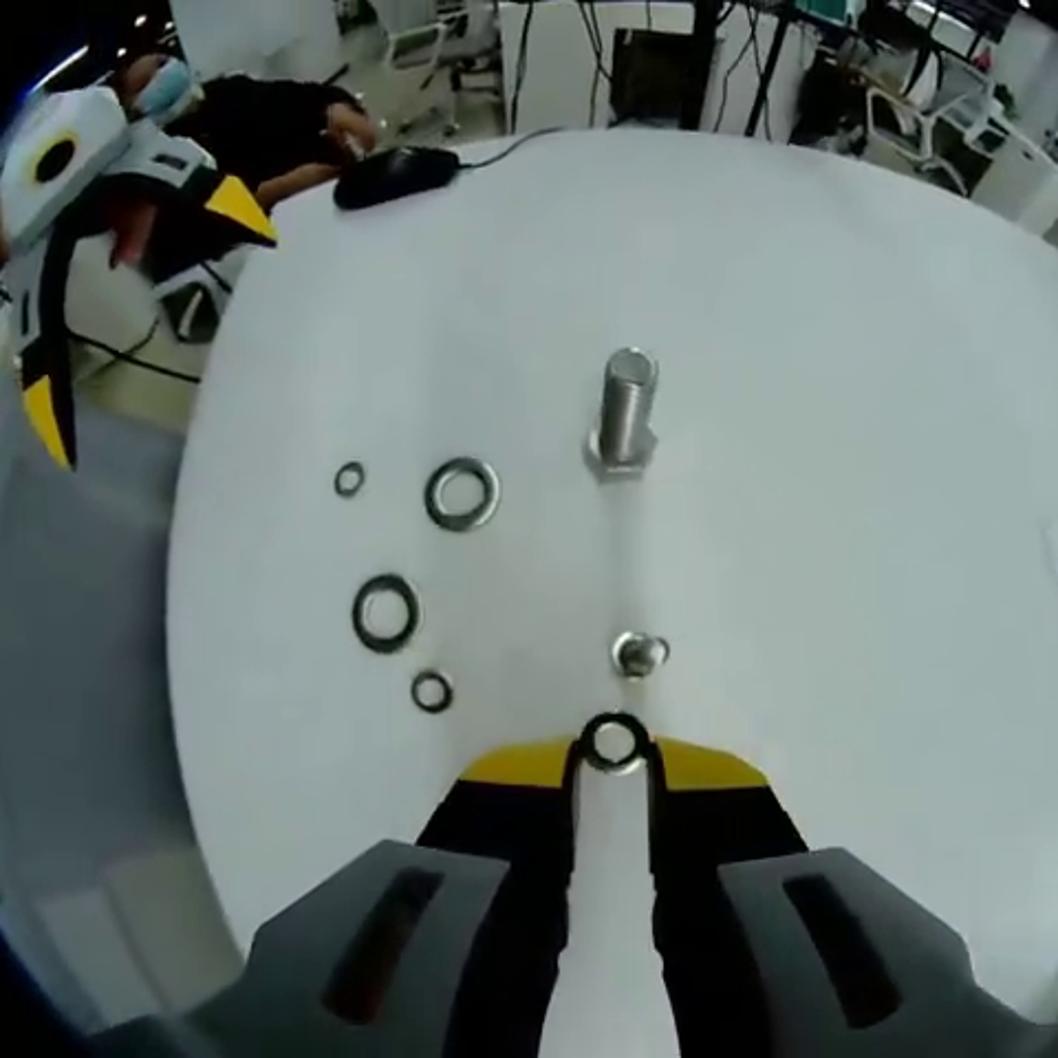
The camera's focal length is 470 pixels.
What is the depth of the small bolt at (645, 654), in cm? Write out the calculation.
Physical size ≈ 2.4 cm
Edge pixels: (611, 654), (668, 654)
Size in pixels = 668 - 611 = 57 px
Depth = focal length * physical size / size in pixels = 470 * 2.4 / 57 = 19.8 cm
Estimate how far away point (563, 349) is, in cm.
23.1
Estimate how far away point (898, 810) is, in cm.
16.6
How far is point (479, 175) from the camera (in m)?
0.285
